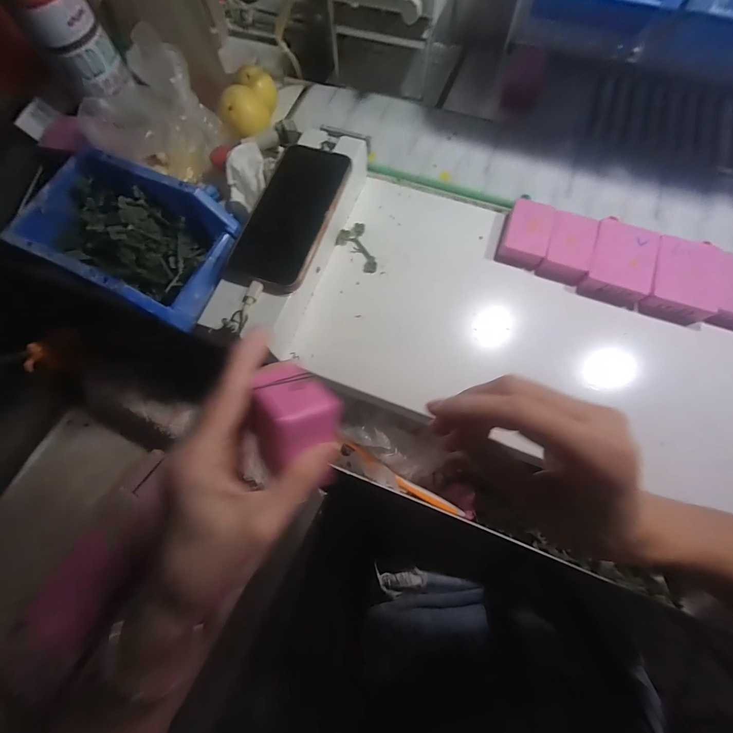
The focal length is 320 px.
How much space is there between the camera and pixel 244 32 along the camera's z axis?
494mm

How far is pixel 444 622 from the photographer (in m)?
0.333

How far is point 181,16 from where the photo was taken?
1.112 ft

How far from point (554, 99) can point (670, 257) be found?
0.880 ft

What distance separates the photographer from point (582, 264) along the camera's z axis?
331mm

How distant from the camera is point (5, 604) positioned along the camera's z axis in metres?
0.373

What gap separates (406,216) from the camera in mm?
377

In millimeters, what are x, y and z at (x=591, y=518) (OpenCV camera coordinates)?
(100, 67, 144)

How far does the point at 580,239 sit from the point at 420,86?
28.7cm

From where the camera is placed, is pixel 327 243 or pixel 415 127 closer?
pixel 327 243

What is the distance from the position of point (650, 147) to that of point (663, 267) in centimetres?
18.8

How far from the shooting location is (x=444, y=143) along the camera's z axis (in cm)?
40.0

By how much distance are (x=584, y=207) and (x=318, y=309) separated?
12.60 inches

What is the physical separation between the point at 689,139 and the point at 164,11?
0.614m

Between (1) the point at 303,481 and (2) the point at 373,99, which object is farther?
(2) the point at 373,99

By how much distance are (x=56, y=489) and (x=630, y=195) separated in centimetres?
78.8

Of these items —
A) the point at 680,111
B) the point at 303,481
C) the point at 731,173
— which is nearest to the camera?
the point at 303,481

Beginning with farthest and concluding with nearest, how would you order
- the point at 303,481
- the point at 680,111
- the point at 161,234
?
1. the point at 680,111
2. the point at 161,234
3. the point at 303,481

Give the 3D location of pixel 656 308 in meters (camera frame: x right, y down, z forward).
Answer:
(0.289, -0.058, 0.323)

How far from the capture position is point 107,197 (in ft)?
1.055

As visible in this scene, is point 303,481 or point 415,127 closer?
point 303,481

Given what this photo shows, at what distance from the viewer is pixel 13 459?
1.377 ft

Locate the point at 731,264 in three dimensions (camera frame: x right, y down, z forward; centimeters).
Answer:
(34.6, -9.7, 30.8)
